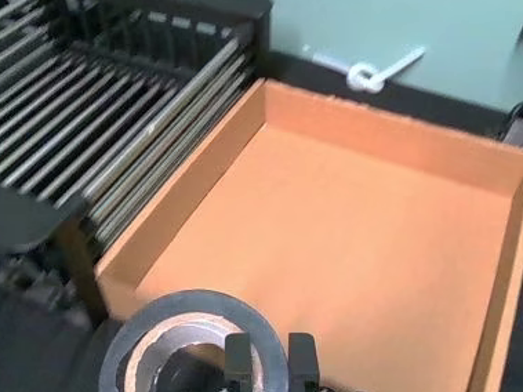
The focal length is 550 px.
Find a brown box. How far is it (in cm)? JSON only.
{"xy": [371, 228], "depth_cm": 35.0}
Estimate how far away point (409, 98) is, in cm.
45.2
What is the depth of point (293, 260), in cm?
33.4
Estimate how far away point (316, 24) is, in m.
0.48
